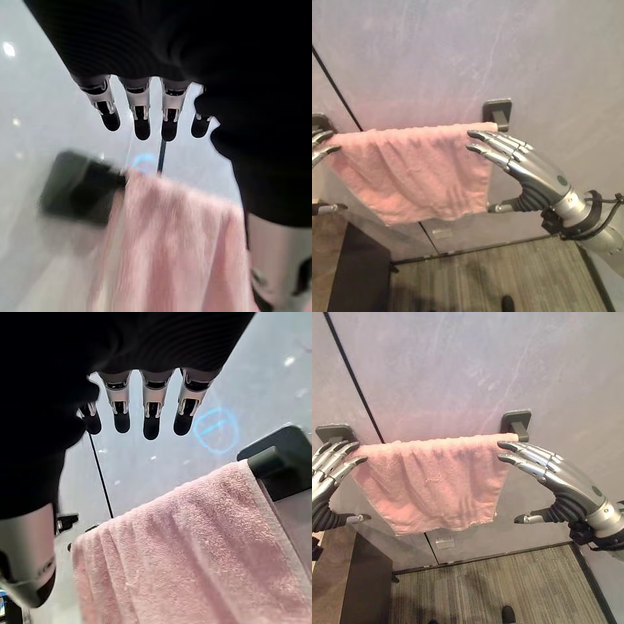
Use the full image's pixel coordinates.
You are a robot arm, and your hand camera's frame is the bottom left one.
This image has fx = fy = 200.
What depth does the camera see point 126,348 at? 7.0 cm.
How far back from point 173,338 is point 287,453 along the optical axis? 17.6 cm.
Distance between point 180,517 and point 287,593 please 12.9 cm.
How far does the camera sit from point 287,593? 19.9 cm.
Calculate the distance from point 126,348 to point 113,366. 2.0 cm.
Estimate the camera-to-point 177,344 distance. 7.7 cm.
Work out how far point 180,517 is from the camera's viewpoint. 27.6 cm.
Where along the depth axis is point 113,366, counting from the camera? 8.8 cm.
